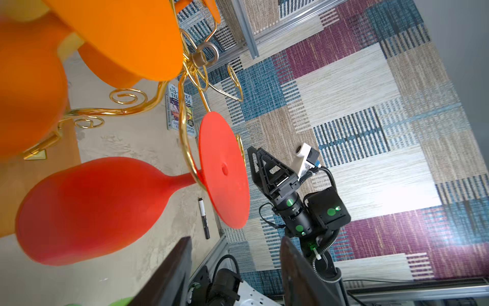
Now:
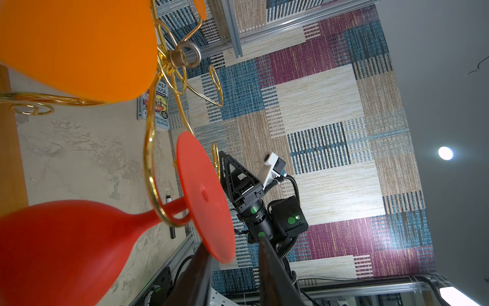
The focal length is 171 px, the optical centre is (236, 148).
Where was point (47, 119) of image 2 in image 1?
[98, 135]
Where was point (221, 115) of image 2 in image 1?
[243, 116]
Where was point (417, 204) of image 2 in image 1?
[483, 191]
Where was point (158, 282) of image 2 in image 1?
[197, 280]
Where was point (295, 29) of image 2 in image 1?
[311, 19]
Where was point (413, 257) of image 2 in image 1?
[486, 254]
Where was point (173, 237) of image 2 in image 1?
[207, 238]
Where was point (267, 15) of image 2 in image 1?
[280, 11]
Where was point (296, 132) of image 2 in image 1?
[323, 124]
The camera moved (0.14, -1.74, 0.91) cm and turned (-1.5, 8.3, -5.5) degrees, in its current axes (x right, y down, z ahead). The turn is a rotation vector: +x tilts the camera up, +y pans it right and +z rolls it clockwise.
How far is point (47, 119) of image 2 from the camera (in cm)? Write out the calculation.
Same point in image 1: (98, 135)
Lens distortion: small
Without the rotation = (98, 135) rotated by (1.5, -8.3, 5.5) degrees = (53, 112)
Parallax in y = 112 - 119 = -7 px, too small to triangulate
Depth ≈ 31.8 cm
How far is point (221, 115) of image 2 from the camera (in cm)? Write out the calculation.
Same point in image 1: (243, 116)
Lens distortion: small
Without the rotation = (243, 116) rotated by (1.5, -8.3, 5.5) degrees = (221, 111)
Parallax in y = 111 - 115 = -4 px, too small to triangulate
Depth ≈ 77.2 cm
